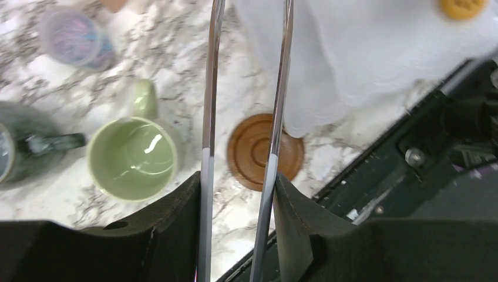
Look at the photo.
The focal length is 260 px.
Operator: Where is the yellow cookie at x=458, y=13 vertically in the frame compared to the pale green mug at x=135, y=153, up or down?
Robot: Up.
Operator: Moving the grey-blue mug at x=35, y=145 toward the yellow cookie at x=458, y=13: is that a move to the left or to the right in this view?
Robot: Right.
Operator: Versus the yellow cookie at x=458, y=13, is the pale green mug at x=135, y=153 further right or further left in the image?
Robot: Left.
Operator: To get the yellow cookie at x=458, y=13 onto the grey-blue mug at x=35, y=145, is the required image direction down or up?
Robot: Down.
